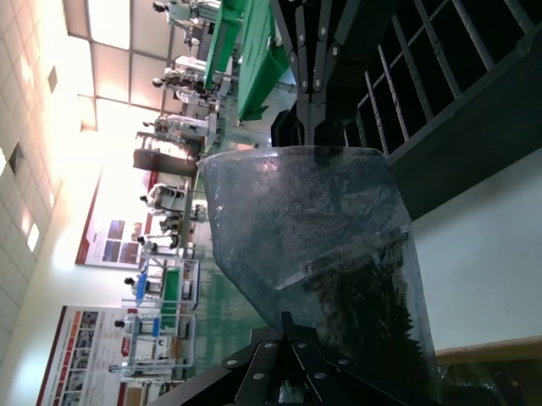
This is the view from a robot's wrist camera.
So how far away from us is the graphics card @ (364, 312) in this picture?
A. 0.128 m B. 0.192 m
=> B
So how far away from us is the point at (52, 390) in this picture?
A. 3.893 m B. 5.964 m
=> B
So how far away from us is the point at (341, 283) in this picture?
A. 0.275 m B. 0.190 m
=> B
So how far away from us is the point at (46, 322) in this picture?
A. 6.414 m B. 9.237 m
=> A
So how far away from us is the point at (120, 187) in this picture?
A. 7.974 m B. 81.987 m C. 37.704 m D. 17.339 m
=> A
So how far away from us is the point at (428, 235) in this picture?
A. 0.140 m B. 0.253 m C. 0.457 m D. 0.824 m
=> C
